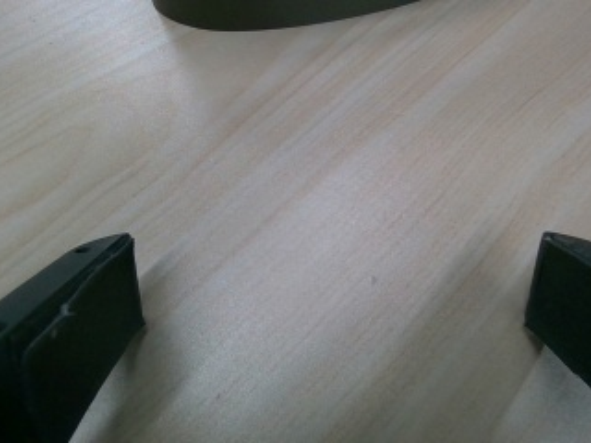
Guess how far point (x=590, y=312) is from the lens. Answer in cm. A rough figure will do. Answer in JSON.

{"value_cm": 7}

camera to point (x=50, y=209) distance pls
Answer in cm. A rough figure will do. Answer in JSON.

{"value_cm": 11}

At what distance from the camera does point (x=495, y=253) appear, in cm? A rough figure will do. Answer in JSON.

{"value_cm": 10}

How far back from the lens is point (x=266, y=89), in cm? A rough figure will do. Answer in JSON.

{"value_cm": 13}

